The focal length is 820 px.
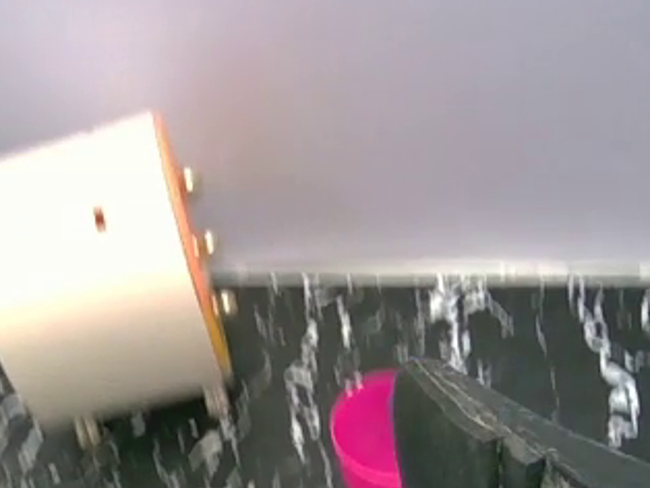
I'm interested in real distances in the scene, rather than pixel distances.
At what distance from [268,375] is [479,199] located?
0.269 m

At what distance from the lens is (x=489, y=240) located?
864 millimetres

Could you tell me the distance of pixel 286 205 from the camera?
2.807 feet

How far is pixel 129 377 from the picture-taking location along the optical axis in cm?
64.3

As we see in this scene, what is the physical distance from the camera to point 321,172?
823 millimetres

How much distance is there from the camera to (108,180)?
615 millimetres

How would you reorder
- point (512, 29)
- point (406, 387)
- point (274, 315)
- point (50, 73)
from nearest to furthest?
point (406, 387), point (512, 29), point (50, 73), point (274, 315)

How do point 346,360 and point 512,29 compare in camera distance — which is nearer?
point 512,29

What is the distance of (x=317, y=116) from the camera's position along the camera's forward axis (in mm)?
780

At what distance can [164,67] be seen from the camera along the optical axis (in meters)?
0.756

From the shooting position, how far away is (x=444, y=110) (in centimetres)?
76.4

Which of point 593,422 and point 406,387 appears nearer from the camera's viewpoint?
point 406,387

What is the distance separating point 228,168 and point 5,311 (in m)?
0.310

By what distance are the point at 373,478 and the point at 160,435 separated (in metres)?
0.298

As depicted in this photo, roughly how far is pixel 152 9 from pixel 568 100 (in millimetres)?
371

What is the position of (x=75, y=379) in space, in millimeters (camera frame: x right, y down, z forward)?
(-199, 108, 628)

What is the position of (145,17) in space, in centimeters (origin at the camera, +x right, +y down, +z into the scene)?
(-16.1, -20.3, 72.2)

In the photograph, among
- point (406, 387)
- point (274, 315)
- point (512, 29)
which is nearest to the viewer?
point (406, 387)

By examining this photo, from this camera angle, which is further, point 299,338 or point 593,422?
point 299,338

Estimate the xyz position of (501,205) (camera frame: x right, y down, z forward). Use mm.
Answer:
(169, -36, 833)

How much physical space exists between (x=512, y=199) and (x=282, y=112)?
23.8 cm

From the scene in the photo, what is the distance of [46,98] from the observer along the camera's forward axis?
0.788m

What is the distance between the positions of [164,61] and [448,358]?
1.254ft
